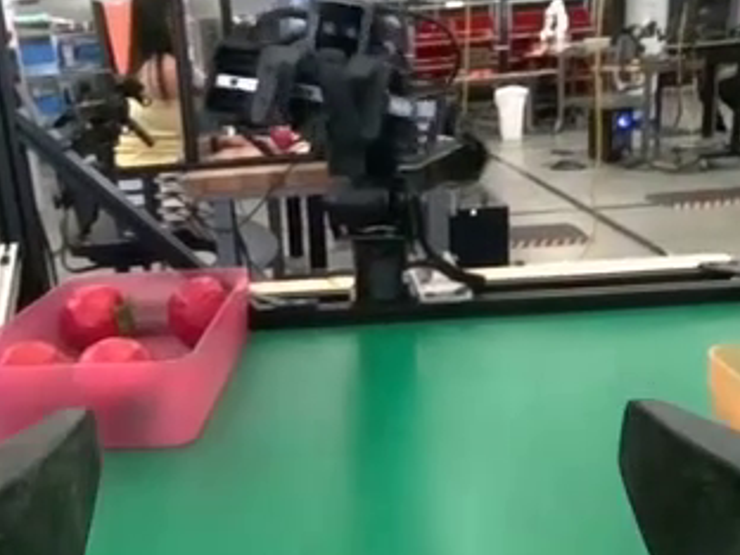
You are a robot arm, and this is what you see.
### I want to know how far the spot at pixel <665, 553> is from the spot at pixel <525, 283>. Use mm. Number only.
759

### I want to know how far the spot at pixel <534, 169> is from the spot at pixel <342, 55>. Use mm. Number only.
4951

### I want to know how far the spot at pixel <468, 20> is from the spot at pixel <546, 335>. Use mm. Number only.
4519

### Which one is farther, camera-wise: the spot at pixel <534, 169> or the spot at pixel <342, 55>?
spot at pixel <534, 169>

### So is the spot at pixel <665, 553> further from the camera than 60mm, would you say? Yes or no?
yes

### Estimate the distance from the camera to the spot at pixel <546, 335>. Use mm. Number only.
717

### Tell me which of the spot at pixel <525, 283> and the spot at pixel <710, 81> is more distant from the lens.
spot at pixel <710, 81>

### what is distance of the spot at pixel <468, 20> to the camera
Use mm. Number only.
4915

